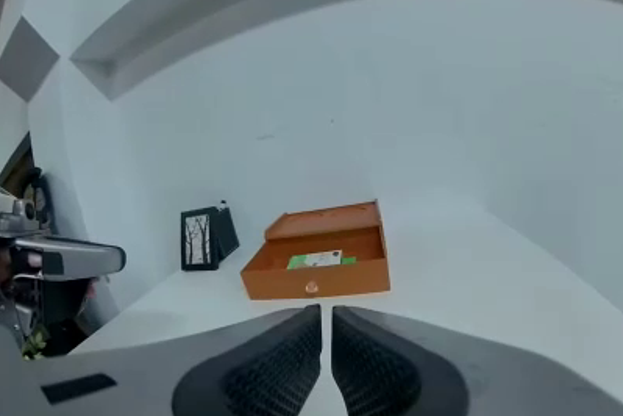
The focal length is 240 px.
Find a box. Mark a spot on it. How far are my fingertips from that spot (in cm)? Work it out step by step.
Where the fingertips would meet: at (307, 299), depth ≈ 10.7 cm
Box: at (350, 229), depth ≈ 48.2 cm
Ahead = object depth − fingertip depth = 48.2 − 10.7 = 37.5 cm
Right of the fingertips ≈ 6.5 cm
Down from the fingertips ≈ 3.1 cm
Distance = √(ahead² + right² + down²) = √(37.5² + 6.5² + 3.1²) = 38.2 cm
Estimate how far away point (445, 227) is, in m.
0.521
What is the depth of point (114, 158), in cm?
71.1
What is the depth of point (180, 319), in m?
0.371
